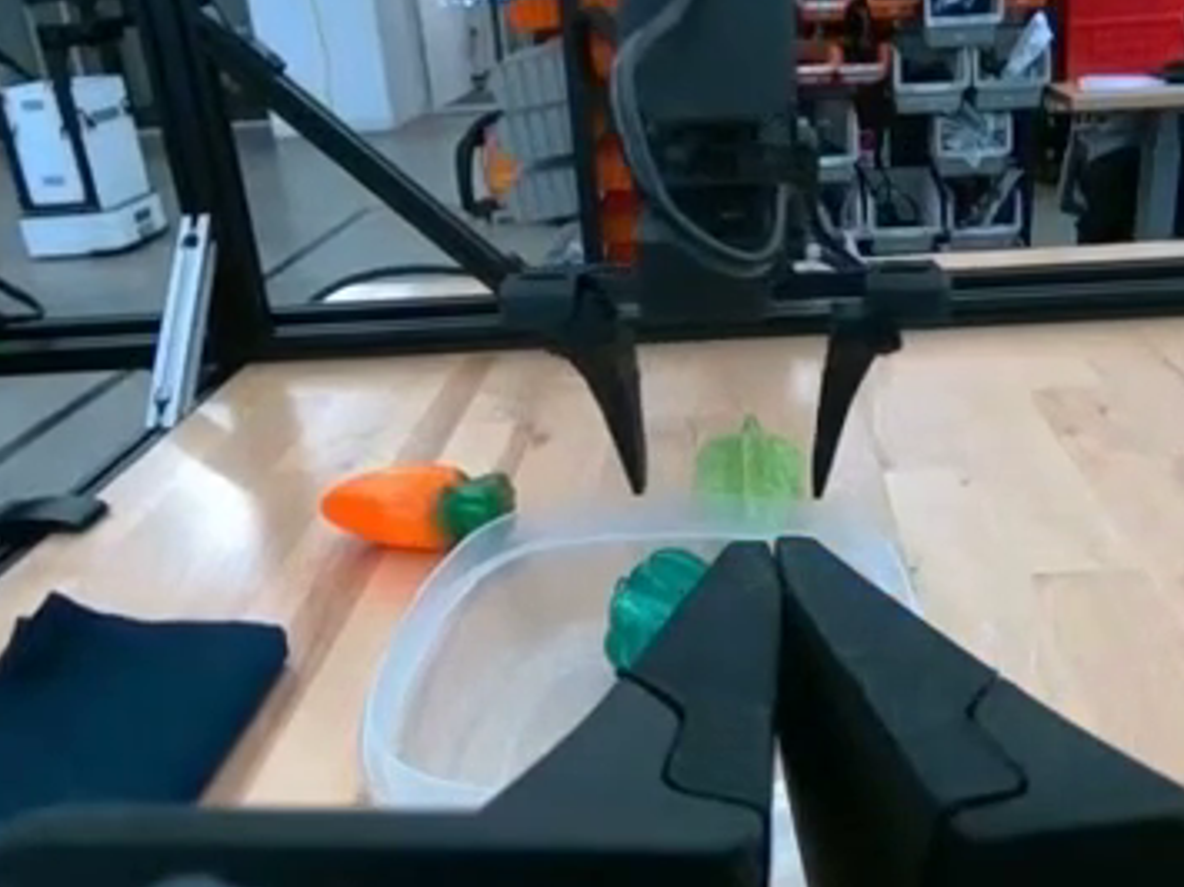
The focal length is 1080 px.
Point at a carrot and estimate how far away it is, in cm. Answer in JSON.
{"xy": [415, 508], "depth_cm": 50.0}
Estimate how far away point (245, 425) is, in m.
0.691
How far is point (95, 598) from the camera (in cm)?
49.6
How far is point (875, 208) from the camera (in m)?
2.820
